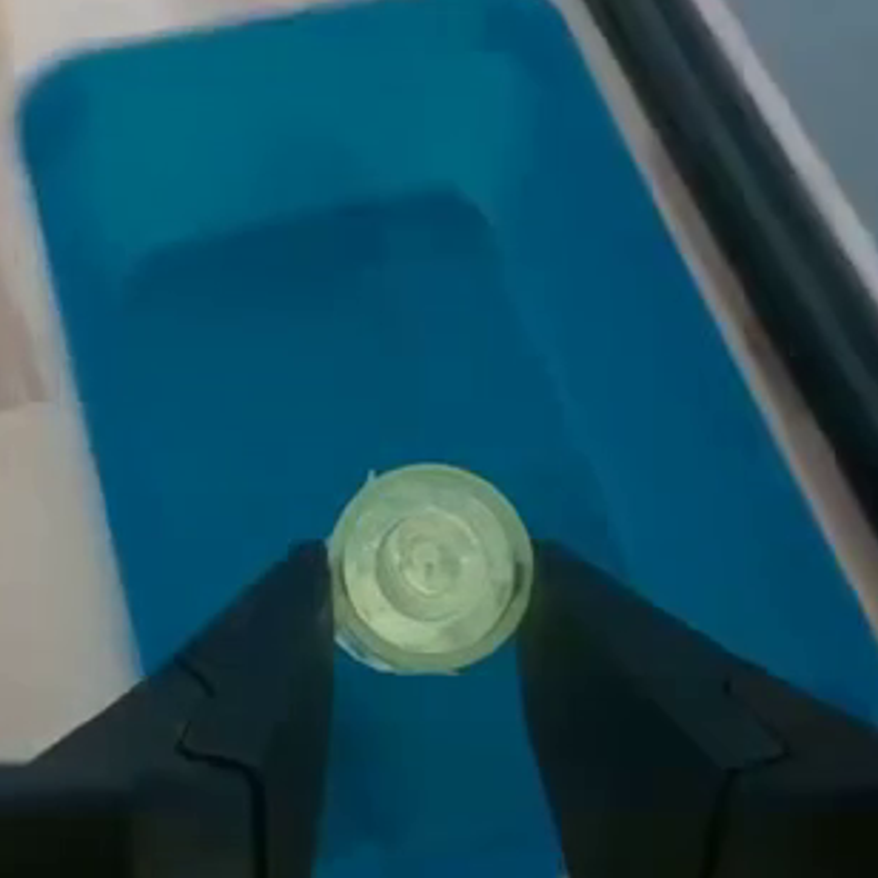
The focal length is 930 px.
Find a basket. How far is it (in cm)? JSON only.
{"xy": [280, 243], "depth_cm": 26.4}
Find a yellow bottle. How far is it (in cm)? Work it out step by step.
Pixel: (426, 571)
Edges: (430, 466), (430, 674)
Span in the image = 674 - 466 = 208 px
Real span ≈ 2.2 cm
Depth = focal length * real span / span in the image = 930 * 2.2 / 208 = 9.8 cm
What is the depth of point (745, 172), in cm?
26.9
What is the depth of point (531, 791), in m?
0.213
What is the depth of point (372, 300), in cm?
25.9
